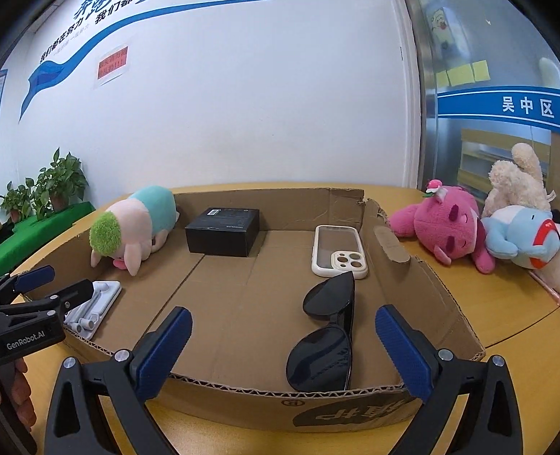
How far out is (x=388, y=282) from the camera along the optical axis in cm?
22.4

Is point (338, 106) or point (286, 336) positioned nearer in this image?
point (286, 336)

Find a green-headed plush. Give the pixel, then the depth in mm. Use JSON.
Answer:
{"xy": [132, 227], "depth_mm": 276}

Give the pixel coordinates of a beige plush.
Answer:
(520, 179)

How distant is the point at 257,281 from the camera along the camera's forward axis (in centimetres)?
27.0

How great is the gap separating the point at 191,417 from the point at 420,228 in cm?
39.8

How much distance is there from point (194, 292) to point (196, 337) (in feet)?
0.250

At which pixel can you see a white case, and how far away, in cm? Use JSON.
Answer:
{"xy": [338, 252], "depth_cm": 30.4}

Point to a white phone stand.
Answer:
(95, 304)

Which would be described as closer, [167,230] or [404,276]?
[404,276]

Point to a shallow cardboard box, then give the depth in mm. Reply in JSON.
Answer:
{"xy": [282, 399], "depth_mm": 77}

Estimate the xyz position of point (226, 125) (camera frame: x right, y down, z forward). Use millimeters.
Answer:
(-214, -410, 809)

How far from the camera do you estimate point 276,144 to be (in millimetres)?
827

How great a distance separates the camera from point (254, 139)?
2.708 feet

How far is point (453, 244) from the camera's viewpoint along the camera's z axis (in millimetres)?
268

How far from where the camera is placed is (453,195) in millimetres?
262

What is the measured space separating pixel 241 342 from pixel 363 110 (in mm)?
875

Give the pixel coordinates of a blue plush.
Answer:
[524,235]

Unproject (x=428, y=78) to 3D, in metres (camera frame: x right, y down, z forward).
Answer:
(0.614, -0.639, 0.615)

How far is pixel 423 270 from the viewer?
160mm

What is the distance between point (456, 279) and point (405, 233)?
0.143 metres

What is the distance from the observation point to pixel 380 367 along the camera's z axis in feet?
0.480

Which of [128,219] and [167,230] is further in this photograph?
[167,230]
